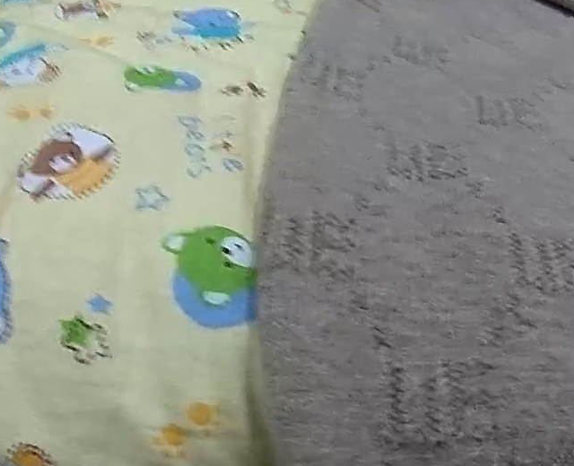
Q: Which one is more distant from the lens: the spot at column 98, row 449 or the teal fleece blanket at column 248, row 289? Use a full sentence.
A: I can't tell, because I don't see any teal fleece blanket.
Q: From the camera's point of view, is the yellow bear blanket at column 2, row 154 more than 8.1 cm away?
A: Yes.
